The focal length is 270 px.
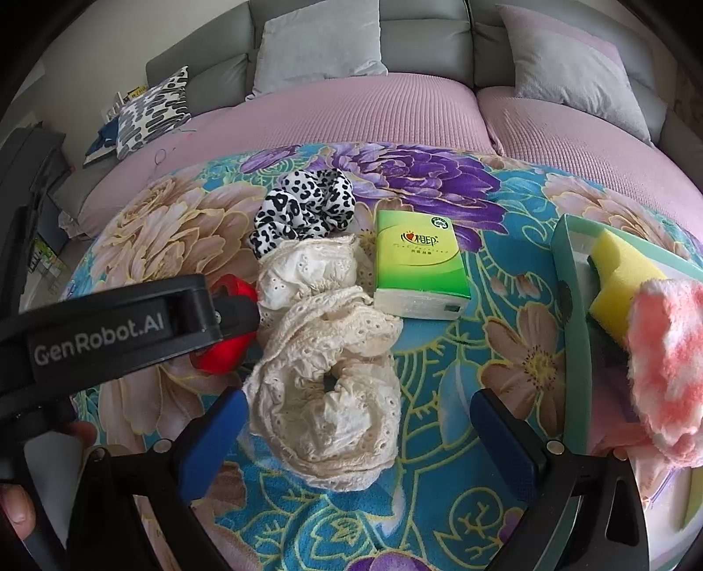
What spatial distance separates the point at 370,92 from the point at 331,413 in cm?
52.4

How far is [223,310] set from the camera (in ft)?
0.337

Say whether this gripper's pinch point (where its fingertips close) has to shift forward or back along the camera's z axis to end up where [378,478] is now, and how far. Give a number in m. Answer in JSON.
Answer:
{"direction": "back", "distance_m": 0.025}

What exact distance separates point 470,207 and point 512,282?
0.231 ft

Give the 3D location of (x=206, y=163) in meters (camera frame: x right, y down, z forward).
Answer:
(-0.230, -0.226, 0.324)

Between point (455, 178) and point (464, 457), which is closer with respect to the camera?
point (464, 457)

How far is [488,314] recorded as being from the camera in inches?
5.37

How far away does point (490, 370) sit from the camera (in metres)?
0.121

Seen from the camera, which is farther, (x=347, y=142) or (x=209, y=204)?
(x=347, y=142)

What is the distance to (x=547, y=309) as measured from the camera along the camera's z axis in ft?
0.429

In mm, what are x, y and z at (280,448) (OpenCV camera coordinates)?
(-30, 55, 95)

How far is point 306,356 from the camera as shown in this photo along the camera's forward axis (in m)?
0.105

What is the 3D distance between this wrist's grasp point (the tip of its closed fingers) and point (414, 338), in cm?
3.7

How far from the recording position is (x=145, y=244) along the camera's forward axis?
22.9 cm

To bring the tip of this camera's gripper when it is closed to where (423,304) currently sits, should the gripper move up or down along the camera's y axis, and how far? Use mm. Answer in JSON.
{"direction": "up", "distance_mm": 39}

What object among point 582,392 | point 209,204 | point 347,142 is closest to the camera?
point 582,392

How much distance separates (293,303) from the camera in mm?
129

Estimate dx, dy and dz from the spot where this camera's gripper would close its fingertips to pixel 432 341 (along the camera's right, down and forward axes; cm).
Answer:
(3.8, -2.1, 0.5)

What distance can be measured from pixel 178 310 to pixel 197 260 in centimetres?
16.2

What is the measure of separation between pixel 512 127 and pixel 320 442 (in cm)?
47.5

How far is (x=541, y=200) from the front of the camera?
0.573 ft

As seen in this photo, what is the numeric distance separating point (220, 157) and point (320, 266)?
1.126ft

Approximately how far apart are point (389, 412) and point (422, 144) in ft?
1.007

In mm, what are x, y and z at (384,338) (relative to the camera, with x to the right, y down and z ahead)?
(13, 13, 122)

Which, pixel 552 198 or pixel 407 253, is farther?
pixel 552 198

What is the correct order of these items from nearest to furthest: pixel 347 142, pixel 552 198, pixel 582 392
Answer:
1. pixel 582 392
2. pixel 552 198
3. pixel 347 142

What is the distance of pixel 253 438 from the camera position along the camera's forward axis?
12.0cm
